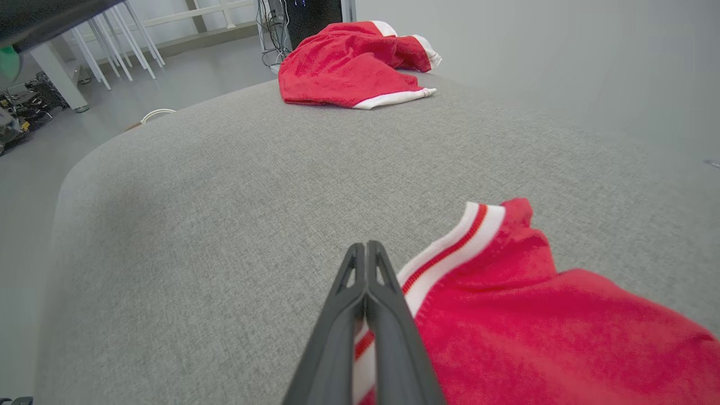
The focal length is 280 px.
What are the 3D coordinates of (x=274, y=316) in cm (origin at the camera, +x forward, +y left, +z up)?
(13.6, 4.2, -4.4)

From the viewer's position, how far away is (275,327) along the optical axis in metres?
0.133

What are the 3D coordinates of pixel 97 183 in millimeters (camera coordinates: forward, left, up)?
(259, 252, 41)

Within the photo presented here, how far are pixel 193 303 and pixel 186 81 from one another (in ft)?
8.108

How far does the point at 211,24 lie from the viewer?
97.46 inches

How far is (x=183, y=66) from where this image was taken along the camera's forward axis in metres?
2.318

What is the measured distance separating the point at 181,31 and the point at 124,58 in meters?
0.536

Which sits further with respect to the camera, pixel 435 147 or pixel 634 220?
pixel 435 147

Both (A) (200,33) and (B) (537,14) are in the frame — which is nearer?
(B) (537,14)

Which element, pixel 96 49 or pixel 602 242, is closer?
pixel 602 242

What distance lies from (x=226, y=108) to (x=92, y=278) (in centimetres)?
24.8

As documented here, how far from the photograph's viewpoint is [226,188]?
0.216m

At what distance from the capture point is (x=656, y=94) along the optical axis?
43.9cm

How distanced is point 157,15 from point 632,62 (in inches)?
126.11

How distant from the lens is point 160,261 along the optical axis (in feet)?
0.576

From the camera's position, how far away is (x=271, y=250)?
166 mm

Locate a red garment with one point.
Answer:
(534, 327)

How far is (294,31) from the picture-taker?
1.993 m
